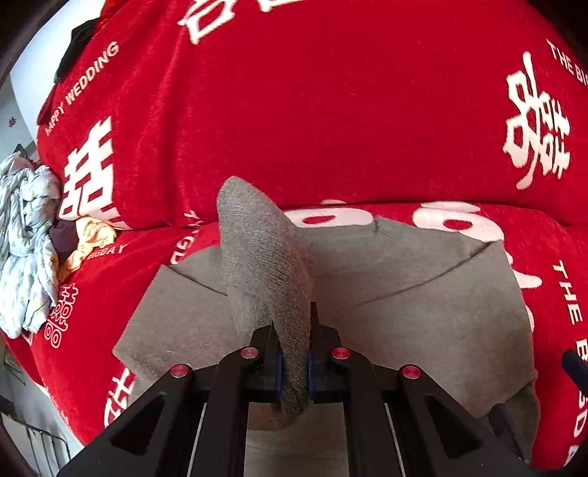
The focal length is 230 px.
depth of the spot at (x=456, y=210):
26.1 centimetres
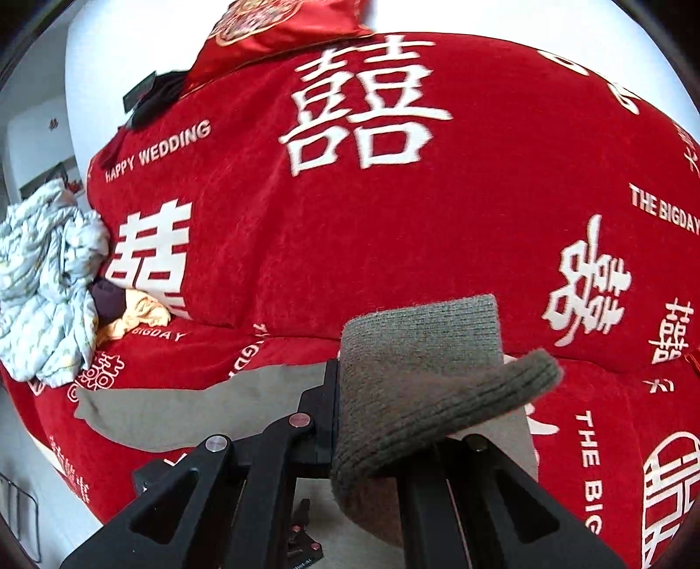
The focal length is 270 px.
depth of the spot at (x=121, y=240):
55.4 centimetres
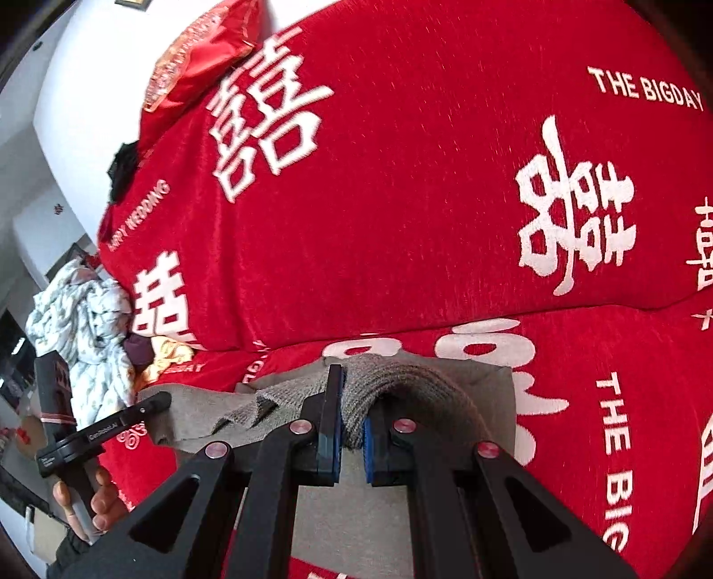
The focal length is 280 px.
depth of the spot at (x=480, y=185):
25.5 centimetres
